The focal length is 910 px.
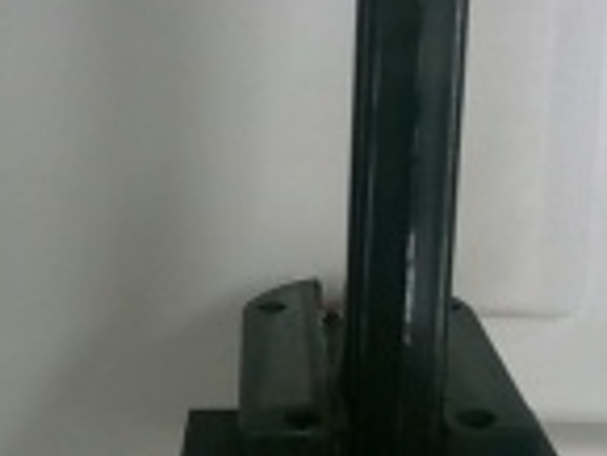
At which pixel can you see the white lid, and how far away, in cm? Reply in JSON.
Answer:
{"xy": [6, 248], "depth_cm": 16.1}

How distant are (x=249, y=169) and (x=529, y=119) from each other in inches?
2.04

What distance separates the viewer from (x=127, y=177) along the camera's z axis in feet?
0.53

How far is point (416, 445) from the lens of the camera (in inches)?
3.28

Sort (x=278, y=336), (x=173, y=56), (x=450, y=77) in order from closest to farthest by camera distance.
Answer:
(x=450, y=77) → (x=278, y=336) → (x=173, y=56)

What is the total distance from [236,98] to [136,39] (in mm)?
20

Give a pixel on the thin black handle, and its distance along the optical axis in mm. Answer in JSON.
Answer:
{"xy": [403, 144], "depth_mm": 83}

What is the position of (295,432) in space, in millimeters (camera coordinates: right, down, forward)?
(-1, 19, 82)

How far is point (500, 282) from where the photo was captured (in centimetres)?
17.1

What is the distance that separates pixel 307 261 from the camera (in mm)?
164

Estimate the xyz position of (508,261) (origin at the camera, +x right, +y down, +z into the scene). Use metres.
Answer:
(0.038, 0.007, 0.171)

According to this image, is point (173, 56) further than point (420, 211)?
Yes

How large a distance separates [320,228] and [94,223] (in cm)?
4.0

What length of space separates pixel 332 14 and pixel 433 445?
0.10 meters

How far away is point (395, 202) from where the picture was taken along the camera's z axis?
8.3cm

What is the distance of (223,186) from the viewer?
0.16 meters

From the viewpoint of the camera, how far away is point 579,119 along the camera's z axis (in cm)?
17.1

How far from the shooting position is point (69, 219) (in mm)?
162
